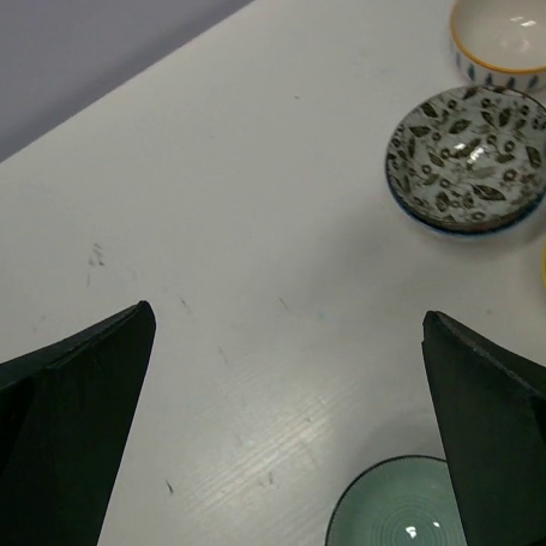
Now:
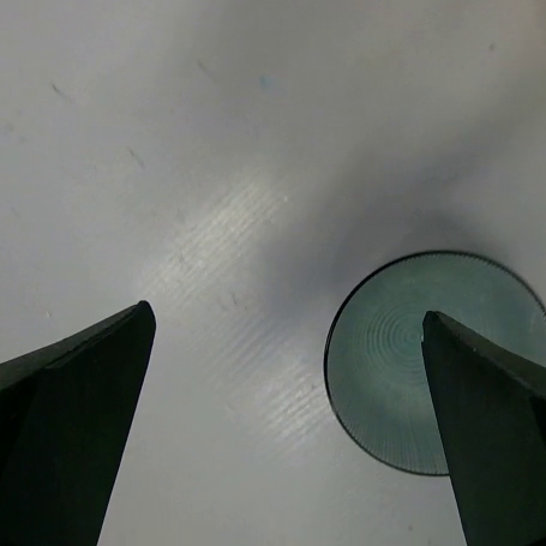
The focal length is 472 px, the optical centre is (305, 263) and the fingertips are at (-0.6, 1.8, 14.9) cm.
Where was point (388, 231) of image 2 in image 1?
[401, 439]
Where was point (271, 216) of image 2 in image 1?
[311, 414]
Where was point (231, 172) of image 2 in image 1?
[285, 376]
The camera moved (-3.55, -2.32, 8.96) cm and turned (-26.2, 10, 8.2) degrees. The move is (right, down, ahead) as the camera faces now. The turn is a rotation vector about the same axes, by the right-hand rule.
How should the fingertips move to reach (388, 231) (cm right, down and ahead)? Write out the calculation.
In image 1: (401, 439)
Lens distortion: small
Without the rotation = (401, 439) rotated by (26.2, -10, -8.2) degrees = (321, 206)
Shift in x = 321 - 388 = -67 px
Pixels from centre = 321 - 305 = 16 px
Depth = (focal length × move right - pixels from centre × move ahead) / shift = (472 × (-3.55) - 16 × 8.96) / (-67) = (-1675.6 - 143.36) / (-67) = -1818.96 / (-67) = 27.1 cm
Right of the camera = (x - centre x) × depth / focal length = (388 - 305) × 27.1 / 472 = 4.8 cm
Down from the camera = (y - centre y) × depth / focal length = (231 - 263) × 27.1 / 472 = -1.8 cm
From the fingertips = (right, down, depth) - fingertips = (4.8, -1.8, 27.1) - (-0.6, 1.8, 14.9) = (5.4, -3.6, 12.2) cm
Between the fingers? no
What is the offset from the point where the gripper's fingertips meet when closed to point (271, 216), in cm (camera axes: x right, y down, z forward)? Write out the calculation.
In image 1: (311, 414)
Lens distortion: small
Without the rotation = (311, 414) rotated by (26.2, -10, -8.2) degrees = (234, 197)
Shift in x = 234 - 271 = -37 px
Pixels from centre = 234 - 305 = -71 px
Depth = (focal length × move right - pixels from centre × move ahead) / shift = (472 × (-3.55) - (-71) × 8.96) / (-37) = (-1675.6 - (-636.16)) / (-37) = -1039.44 / (-37) = 28.1 cm
Right of the camera = (x - centre x) × depth / focal length = (271 - 305) × 28.1 / 472 = -2.0 cm
Down from the camera = (y - centre y) × depth / focal length = (216 - 263) × 28.1 / 472 = -2.8 cm
From the fingertips = (right, down, depth) - fingertips = (-2.0, -2.8, 28.1) - (-0.6, 1.8, 14.9) = (-1.4, -4.6, 13.2) cm
Between the fingers? no
